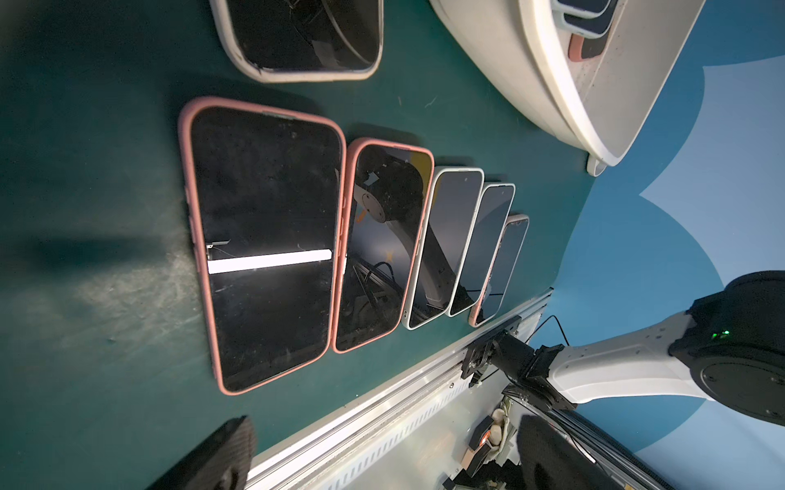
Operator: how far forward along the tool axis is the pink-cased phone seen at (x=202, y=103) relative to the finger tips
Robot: 5.7 cm.
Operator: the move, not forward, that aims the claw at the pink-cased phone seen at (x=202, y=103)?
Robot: 7.0 cm to the left, 9.3 cm up.
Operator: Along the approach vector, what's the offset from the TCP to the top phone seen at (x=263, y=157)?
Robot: 7.1 cm.
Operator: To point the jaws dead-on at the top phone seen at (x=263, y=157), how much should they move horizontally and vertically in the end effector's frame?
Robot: 5.7 cm to the left, 7.2 cm up.
